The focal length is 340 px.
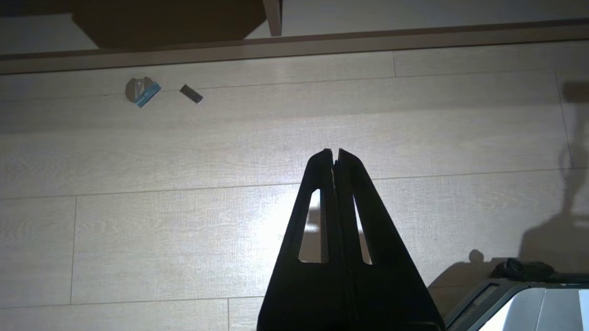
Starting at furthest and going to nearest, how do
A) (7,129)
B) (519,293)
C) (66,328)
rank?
(7,129)
(66,328)
(519,293)

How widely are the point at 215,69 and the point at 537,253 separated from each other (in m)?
0.687

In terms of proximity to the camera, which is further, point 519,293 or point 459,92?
point 459,92

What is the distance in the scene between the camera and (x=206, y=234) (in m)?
0.624

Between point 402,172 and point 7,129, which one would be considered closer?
point 402,172

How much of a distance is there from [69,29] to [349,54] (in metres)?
0.517

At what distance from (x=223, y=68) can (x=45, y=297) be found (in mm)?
537

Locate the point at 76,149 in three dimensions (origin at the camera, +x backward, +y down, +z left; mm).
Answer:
(-671, -30, 420)

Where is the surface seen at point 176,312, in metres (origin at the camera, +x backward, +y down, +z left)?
(-0.601, 0.260, 0.207)

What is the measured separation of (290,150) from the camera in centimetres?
64.7

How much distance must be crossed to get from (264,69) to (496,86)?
0.448 meters

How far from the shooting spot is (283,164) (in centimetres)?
64.3

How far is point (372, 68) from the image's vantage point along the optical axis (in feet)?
2.192

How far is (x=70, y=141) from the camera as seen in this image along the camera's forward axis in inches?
26.58

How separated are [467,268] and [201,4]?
0.667 m

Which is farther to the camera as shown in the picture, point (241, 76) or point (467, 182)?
point (241, 76)

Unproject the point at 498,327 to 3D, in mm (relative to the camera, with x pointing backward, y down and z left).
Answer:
(-346, 170, -214)

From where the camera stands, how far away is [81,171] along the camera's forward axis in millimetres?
662

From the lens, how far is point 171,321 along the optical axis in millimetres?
598

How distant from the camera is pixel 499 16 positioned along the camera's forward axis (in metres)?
0.591

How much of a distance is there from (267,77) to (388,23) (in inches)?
9.51

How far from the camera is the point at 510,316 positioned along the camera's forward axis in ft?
1.136

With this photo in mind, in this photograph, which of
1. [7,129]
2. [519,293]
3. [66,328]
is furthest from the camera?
[7,129]
